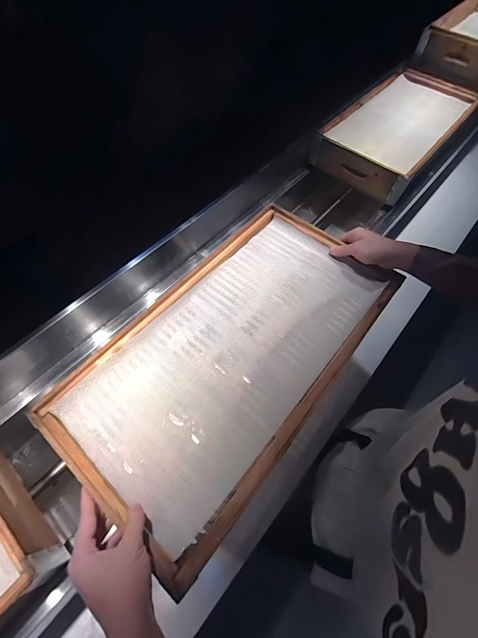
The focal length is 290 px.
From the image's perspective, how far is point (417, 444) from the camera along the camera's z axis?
1.002 ft

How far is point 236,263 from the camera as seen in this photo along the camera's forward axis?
56.1 centimetres

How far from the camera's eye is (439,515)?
232mm

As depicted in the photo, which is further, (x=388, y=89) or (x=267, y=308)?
(x=388, y=89)

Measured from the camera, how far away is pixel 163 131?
15.97 inches

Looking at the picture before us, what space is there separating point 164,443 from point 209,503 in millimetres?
96

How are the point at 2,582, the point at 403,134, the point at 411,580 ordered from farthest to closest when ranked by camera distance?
the point at 403,134 → the point at 2,582 → the point at 411,580

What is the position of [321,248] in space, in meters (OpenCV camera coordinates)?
(0.162, -0.139, 0.570)

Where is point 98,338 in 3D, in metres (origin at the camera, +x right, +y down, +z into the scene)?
(-0.321, 0.044, 0.664)

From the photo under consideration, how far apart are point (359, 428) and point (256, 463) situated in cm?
28.4

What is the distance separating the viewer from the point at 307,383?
0.452 metres

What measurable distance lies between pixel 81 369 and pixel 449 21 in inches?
65.76

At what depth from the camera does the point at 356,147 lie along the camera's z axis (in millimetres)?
1014

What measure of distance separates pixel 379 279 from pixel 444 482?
0.377 m

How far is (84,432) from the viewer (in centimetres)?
41.0

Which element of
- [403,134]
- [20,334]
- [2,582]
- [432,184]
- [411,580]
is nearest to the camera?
[411,580]

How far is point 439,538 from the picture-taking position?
0.223 meters

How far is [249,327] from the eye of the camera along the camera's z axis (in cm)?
49.3

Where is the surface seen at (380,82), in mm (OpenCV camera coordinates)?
(494, -824, 1011)

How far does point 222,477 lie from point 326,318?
29.8 centimetres

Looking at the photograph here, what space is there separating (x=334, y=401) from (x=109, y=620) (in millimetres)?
562

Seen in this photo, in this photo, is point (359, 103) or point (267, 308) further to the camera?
point (359, 103)

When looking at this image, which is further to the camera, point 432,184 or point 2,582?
point 432,184
